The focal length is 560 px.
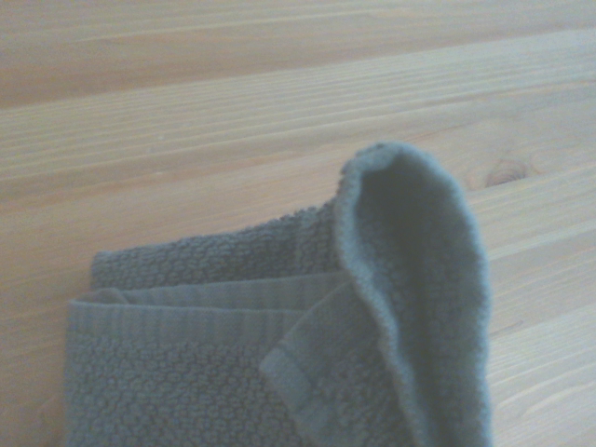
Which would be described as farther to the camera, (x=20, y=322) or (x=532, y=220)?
(x=532, y=220)

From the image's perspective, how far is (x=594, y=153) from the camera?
40.5 centimetres

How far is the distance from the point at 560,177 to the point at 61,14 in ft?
1.089

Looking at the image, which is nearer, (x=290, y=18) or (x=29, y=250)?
(x=29, y=250)

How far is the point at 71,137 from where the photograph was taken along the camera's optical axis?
0.999 feet

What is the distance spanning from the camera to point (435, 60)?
15.35 inches

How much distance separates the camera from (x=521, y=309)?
35.0cm

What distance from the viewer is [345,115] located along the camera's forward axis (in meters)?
0.357

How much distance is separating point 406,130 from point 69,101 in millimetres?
203

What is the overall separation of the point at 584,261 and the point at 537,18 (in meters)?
0.190

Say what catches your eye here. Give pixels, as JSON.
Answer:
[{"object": "towel", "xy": [279, 354]}]

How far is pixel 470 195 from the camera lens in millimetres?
364

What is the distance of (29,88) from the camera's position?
30.6cm

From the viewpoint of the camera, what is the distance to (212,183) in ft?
1.046

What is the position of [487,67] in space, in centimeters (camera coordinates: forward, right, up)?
(40.1, 13.6, 11.5)

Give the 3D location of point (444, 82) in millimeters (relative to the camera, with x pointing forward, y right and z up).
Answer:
(386, 102, 101)

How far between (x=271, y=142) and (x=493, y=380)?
0.191 meters
